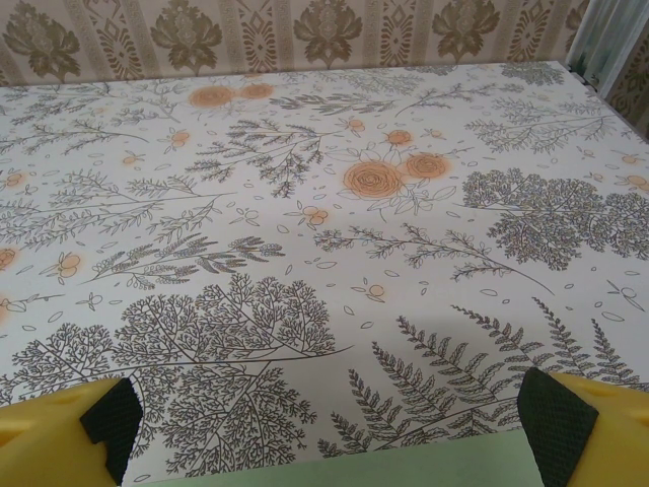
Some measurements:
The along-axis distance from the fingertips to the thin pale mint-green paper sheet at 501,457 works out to 0.035 m.
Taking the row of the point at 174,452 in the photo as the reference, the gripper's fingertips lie above it.
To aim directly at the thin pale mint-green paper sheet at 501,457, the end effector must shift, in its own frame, down.
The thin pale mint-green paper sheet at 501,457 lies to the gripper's right.
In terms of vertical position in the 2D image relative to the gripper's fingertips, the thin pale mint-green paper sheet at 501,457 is further down.
